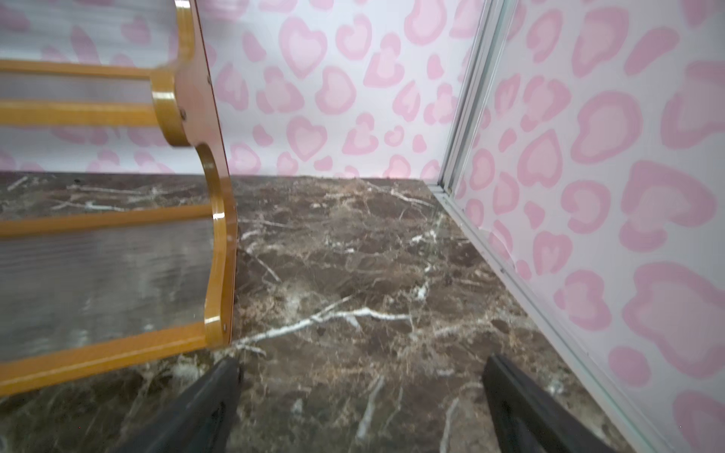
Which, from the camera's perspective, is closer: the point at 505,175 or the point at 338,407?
the point at 338,407

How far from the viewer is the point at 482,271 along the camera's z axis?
310mm

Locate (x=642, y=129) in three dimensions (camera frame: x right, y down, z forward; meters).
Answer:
(0.281, -0.091, 0.252)

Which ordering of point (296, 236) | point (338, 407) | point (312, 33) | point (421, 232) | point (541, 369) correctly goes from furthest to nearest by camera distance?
point (312, 33) → point (421, 232) → point (296, 236) → point (541, 369) → point (338, 407)

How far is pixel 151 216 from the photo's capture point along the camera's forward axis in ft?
0.973

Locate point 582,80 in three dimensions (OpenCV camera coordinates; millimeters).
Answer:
(267, -165, 304)

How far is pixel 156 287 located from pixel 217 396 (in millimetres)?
216

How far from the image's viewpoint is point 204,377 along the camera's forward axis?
0.268 ft

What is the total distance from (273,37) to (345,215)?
0.281 m

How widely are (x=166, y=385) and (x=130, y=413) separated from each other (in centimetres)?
2.1

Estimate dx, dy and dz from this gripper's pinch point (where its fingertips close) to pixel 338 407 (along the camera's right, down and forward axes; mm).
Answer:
(-16, 69, 85)

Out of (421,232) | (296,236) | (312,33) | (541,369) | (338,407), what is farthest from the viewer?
(312,33)

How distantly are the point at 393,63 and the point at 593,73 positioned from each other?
0.274m

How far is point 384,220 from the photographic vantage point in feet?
1.234

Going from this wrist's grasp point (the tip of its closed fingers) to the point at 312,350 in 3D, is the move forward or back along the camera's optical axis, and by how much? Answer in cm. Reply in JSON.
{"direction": "forward", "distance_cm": 11.5}

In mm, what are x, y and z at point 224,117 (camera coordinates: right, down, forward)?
(-233, -177, 437)

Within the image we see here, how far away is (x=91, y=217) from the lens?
0.928 ft

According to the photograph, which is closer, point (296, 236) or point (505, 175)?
point (296, 236)

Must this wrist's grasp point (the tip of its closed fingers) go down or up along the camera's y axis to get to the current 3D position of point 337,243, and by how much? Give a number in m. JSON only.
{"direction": "up", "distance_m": 0.032}

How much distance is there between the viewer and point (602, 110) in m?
0.284

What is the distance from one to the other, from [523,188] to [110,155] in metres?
0.681

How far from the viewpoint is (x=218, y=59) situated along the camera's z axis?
39.6 centimetres

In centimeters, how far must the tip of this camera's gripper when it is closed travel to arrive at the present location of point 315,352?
12.9

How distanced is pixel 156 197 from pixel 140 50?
205 mm

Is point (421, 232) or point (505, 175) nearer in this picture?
point (421, 232)

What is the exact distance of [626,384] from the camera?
0.865 feet

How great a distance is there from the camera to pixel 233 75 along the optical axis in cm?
41.0
